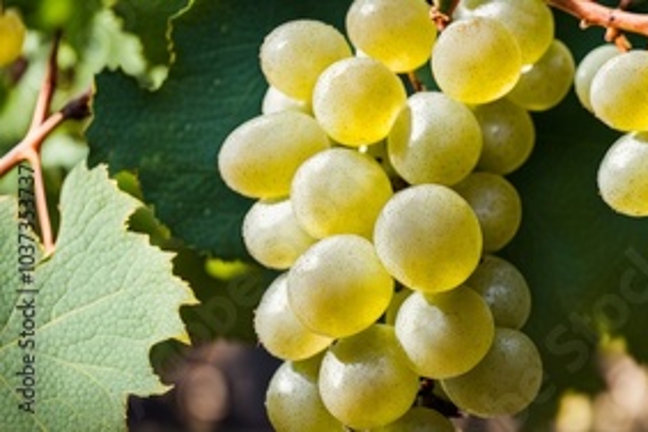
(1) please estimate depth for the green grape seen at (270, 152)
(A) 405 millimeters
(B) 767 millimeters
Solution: (A)
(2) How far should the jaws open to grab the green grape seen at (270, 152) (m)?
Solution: 0.015 meters
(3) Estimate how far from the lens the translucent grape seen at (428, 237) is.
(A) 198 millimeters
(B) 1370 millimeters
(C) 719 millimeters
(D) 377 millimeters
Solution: (D)
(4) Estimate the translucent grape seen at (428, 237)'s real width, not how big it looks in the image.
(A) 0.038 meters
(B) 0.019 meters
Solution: (B)
